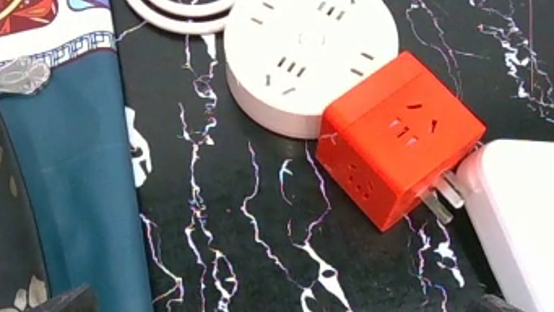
> If a pointer moved straight across the picture from right to left, would it pass the red cube plug before the round white socket?
Yes
> Starting at the round white socket in the picture, which horizontal direction leads away from the red cube plug, left or right?
Left
> Which is safer from a crop that removes the top part of the photo, the round white socket or the red cube plug?
The red cube plug
